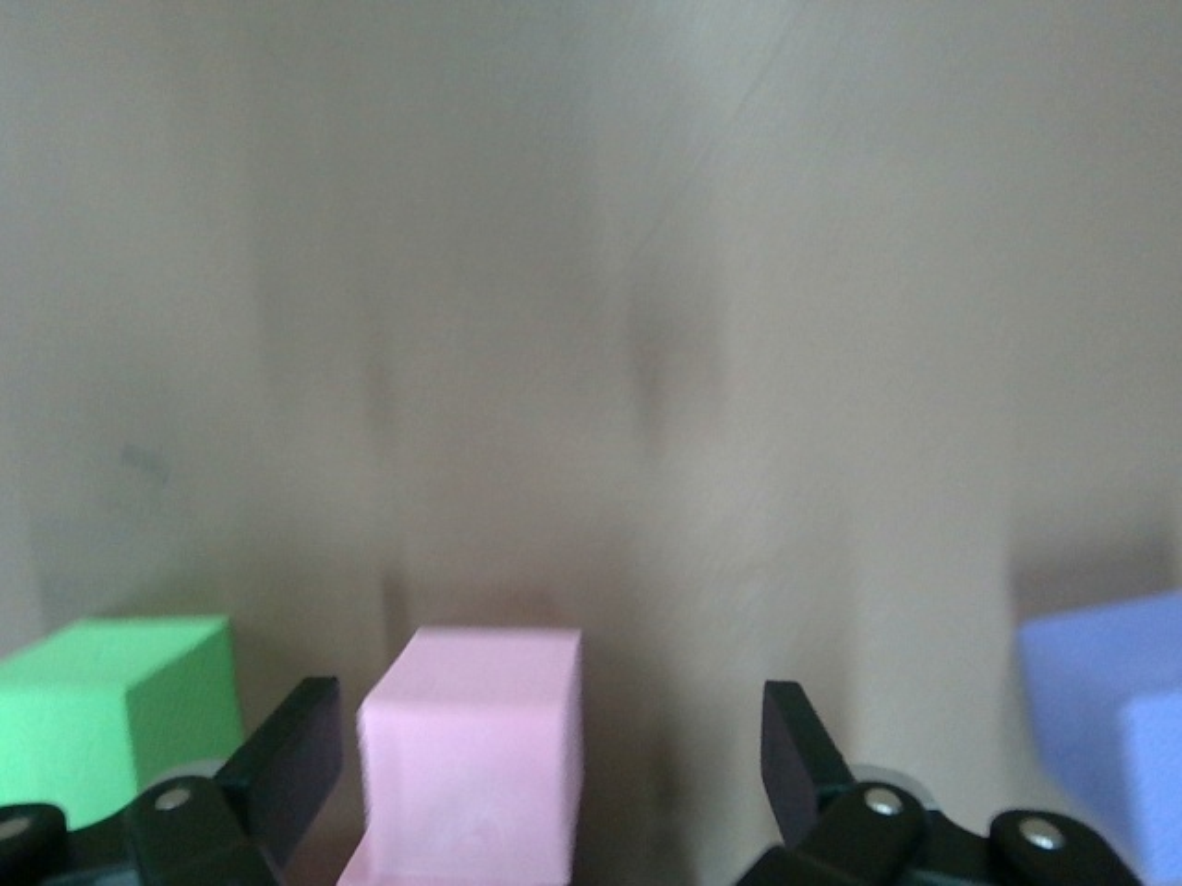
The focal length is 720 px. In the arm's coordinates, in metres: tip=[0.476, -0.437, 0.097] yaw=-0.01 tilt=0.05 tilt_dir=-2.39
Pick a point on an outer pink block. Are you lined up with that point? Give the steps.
Outer pink block: pixel (471, 741)
Going straight down, the gripper lands at: (579, 583)
Offset right in the image ≈ -0.031 m
Offset up in the image ≈ -0.031 m
Image right, in the arm's axes = (cos(yaw), sin(yaw)) = (cos(-0.01), sin(-0.01)) = (1.000, -0.010)
Image up, in the arm's axes = (-sin(yaw), cos(yaw)) = (0.010, 1.000)
Move = offset right * image right + offset up * image up = -0.031 * (1.000, -0.010) + (-0.031) * (0.010, 1.000) = (-0.031, -0.031) m
New position = tip + move = (0.476, -0.437) + (-0.031, -0.031) = (0.445, -0.468) m
Distance to move = sqrt((-0.031)^2 + (-0.031)^2) = 0.044 m
Lined up (within 0.02 m)? 0.044 >= 0.02, so no
